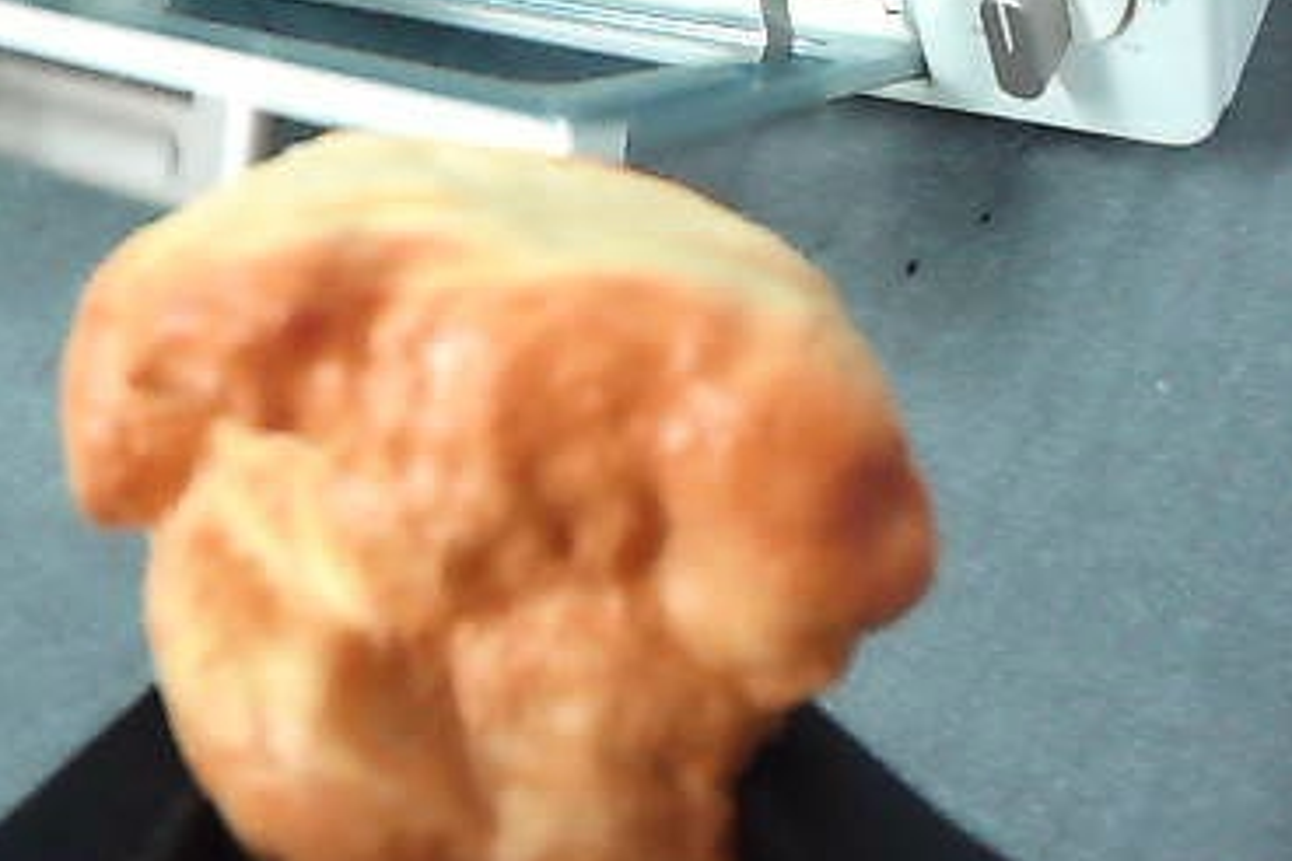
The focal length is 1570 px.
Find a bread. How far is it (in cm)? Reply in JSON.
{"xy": [509, 453], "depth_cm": 7.9}
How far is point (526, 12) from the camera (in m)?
0.461
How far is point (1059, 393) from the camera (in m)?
0.366
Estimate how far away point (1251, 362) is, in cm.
35.3
